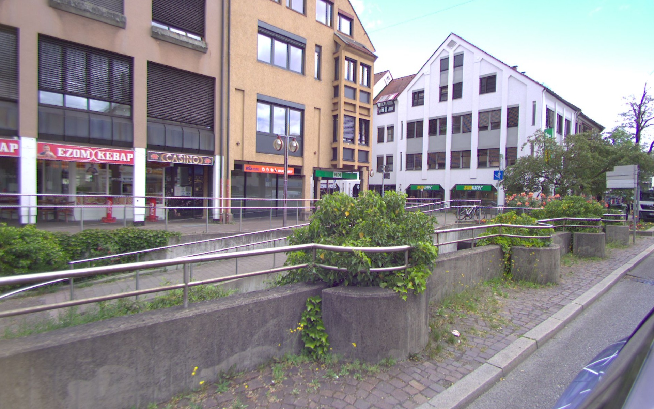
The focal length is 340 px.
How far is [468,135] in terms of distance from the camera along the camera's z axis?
1265 inches

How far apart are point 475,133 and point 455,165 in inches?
133

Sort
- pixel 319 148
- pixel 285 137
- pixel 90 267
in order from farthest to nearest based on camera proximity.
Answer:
pixel 319 148, pixel 285 137, pixel 90 267

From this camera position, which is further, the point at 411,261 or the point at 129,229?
the point at 411,261

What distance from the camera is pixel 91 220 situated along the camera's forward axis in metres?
14.2

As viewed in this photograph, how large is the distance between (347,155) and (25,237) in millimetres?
14844

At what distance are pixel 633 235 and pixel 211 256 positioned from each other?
54.8ft

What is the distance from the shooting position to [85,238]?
10.3 meters

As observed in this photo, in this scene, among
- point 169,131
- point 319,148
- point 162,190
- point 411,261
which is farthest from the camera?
point 319,148

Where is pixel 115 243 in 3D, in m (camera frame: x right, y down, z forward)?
(-6.59, 1.30, 10.74)

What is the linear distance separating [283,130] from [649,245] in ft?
51.1

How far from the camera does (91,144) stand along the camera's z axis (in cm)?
1287

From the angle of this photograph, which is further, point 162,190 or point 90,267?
point 162,190

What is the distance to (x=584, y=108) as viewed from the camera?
113ft

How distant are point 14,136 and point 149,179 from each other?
24.3 ft

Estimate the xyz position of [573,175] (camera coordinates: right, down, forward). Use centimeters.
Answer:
(1500, -142, 2020)

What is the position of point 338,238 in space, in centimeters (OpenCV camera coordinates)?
(19, 44, 405)

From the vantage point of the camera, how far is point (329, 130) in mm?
19831

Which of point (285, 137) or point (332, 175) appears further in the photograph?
point (332, 175)

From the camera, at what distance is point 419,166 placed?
36.0 meters

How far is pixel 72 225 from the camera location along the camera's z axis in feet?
41.2

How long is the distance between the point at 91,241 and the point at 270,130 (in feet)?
31.1

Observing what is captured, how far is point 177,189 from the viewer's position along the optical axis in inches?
659
